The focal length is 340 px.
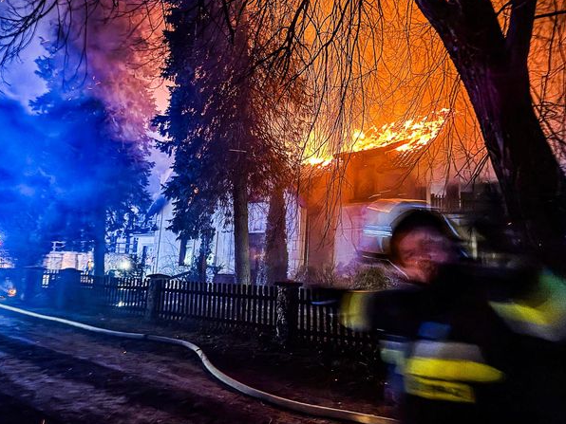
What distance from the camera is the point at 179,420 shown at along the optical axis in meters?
4.31

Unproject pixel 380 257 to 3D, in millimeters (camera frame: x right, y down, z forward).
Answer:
(919, 429, 3225)

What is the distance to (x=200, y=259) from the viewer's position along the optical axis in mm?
18798

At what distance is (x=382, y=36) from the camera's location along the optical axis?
206 inches

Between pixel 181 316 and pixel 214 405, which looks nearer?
pixel 214 405

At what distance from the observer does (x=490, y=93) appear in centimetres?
313

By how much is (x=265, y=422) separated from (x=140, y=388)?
90.6 inches

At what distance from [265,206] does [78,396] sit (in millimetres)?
12224

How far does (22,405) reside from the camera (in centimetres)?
464

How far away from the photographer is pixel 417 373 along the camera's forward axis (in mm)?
2139

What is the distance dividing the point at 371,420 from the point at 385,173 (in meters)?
15.1

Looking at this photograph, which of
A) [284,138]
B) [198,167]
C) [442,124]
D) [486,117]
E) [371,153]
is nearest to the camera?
[486,117]

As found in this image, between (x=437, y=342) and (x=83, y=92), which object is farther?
(x=83, y=92)

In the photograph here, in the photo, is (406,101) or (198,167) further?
(198,167)

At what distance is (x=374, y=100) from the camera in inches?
236

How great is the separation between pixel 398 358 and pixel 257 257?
18.2m

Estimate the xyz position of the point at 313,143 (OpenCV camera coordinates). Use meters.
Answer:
(0.52, -1.14, 5.71)

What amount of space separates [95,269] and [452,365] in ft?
74.8

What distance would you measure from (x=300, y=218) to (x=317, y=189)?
2.43 m

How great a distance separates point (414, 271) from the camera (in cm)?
260

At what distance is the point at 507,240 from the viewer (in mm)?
2815

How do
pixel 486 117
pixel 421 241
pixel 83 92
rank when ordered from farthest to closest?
pixel 83 92
pixel 486 117
pixel 421 241

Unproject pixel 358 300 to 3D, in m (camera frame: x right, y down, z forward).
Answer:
(0.67, 0.78, 3.04)
